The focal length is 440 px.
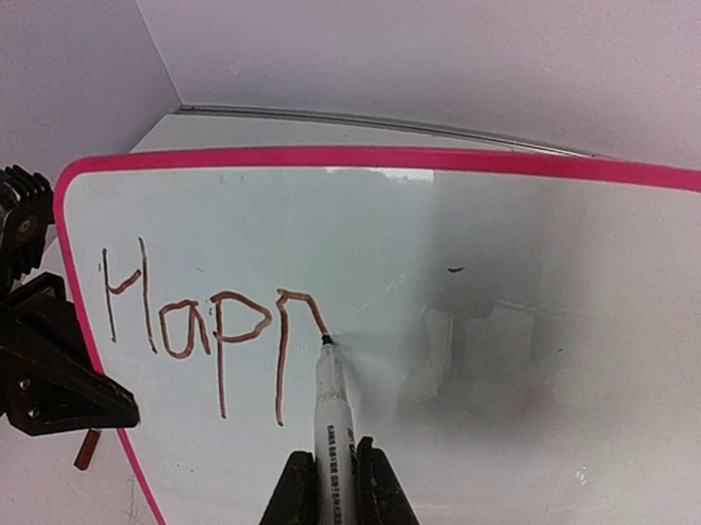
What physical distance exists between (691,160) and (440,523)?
522mm

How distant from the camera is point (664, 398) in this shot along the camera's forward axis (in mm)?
123

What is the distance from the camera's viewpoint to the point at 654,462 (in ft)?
0.434

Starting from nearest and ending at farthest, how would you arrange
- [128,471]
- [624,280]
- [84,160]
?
[624,280] < [84,160] < [128,471]

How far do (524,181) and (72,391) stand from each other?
0.213 m

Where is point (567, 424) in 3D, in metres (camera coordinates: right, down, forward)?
(0.077, 0.058, 0.136)

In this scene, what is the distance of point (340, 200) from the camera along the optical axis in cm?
12.8

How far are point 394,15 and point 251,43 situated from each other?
9.44 inches

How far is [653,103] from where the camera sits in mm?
401

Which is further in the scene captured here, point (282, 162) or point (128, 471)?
point (128, 471)

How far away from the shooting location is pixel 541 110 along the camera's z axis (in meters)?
0.487

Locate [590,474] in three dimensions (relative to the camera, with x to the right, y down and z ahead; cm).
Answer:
(9.5, 8.4, 14.1)

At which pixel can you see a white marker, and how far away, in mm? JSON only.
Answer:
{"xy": [334, 420], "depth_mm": 101}

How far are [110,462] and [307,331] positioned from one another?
0.318m

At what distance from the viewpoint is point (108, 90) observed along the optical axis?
0.610 m

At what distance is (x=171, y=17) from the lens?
0.599 meters

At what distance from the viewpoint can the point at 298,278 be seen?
0.142 metres

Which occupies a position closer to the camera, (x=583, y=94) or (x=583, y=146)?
(x=583, y=94)
